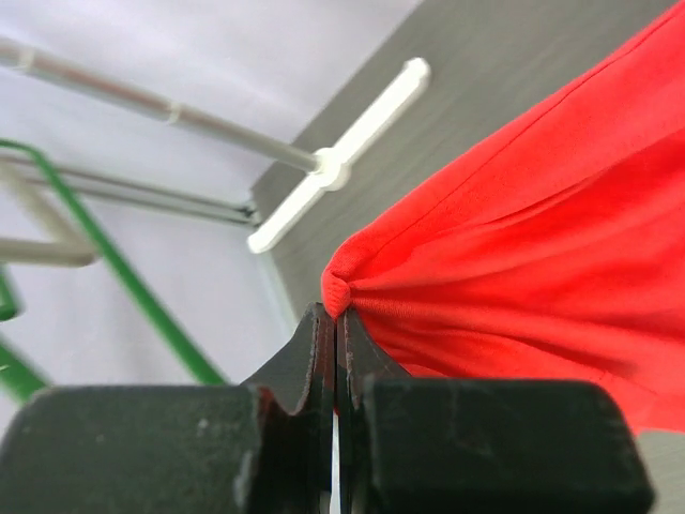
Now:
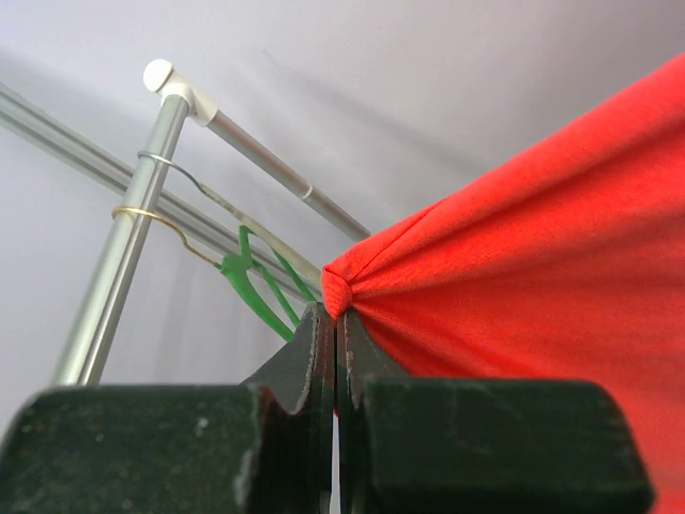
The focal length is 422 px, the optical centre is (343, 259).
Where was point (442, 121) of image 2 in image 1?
out of view
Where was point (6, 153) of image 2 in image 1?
out of view
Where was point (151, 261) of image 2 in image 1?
out of view
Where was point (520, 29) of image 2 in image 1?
out of view
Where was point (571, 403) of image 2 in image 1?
on the gripper
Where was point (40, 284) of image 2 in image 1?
out of view
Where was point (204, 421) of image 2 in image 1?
on the gripper
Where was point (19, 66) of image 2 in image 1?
out of view
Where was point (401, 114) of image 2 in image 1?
out of view
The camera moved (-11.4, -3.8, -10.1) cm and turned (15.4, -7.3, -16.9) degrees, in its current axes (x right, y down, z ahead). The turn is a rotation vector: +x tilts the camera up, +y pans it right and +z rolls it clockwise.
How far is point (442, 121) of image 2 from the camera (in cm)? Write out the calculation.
Same point in image 1: out of view, so can't triangulate
Depth ≈ 56.5 cm
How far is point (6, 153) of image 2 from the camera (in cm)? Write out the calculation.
Same point in image 1: out of view, so can't triangulate
Depth ≈ 48.0 cm
